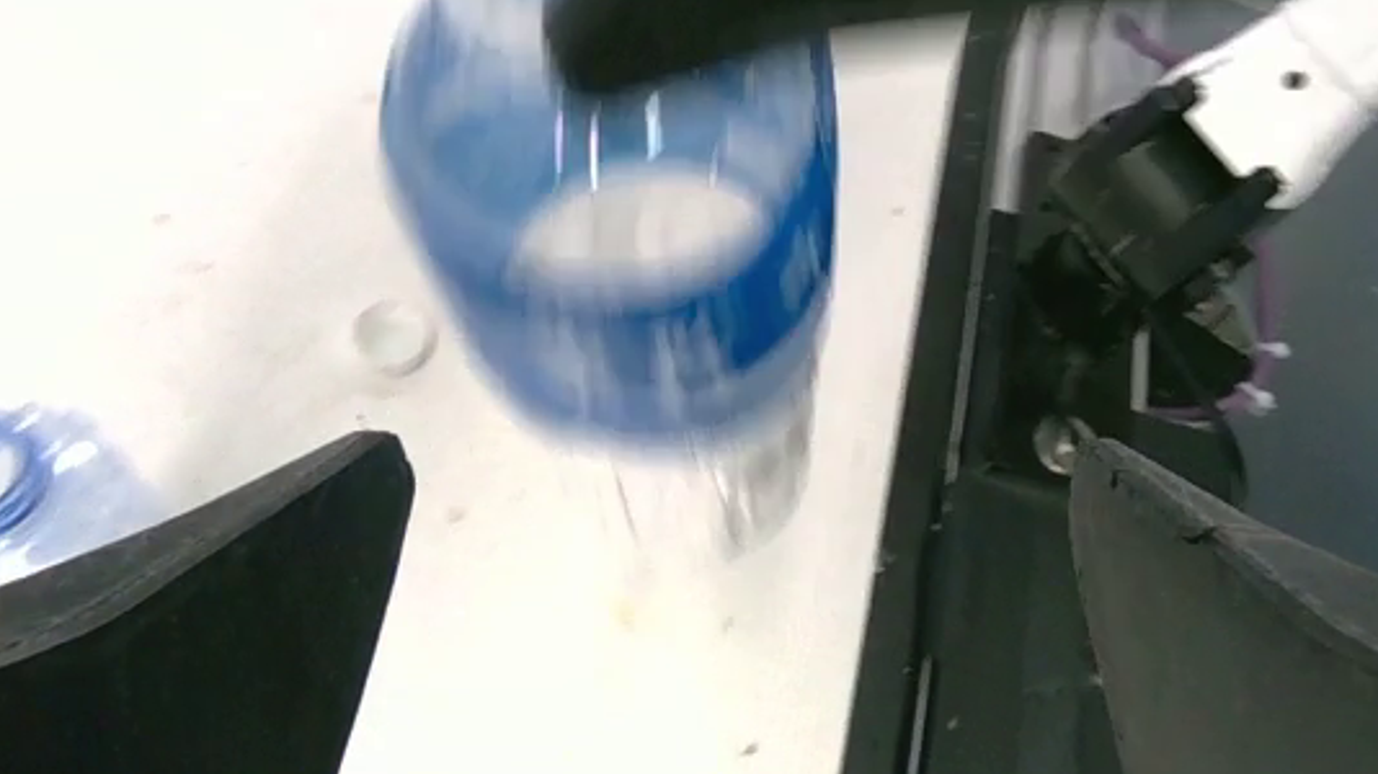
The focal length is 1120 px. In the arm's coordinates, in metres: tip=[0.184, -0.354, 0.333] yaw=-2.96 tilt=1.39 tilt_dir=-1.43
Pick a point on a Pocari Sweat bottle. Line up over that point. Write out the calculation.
Pocari Sweat bottle: pixel (623, 212)
Where the gripper would land: (565, 764)
Error right in the picture ≈ -0.020 m (as if seen from straight overhead; perspective puts the point's pixel right of the landing spot)
Error up in the picture ≈ 0.019 m
Picture right, in the arm's axes = (cos(yaw), sin(yaw)) = (cos(-2.96), sin(-2.96)) = (-0.984, -0.181)
Picture up, in the arm's axes = (-sin(yaw), cos(yaw)) = (0.181, -0.984)
Move = error right × picture right + error up × picture up = -0.020 × (-0.984, -0.181) + 0.019 × (0.181, -0.984) = (0.023, -0.015) m
New position = tip + move = (0.184, -0.354) + (0.023, -0.015) = (0.207, -0.369) m
Length of the move = √(0.023² + (-0.015)²) = 0.027 m
Lined up already (within 0.02 m)? 0.027 ≥ 0.02, so no
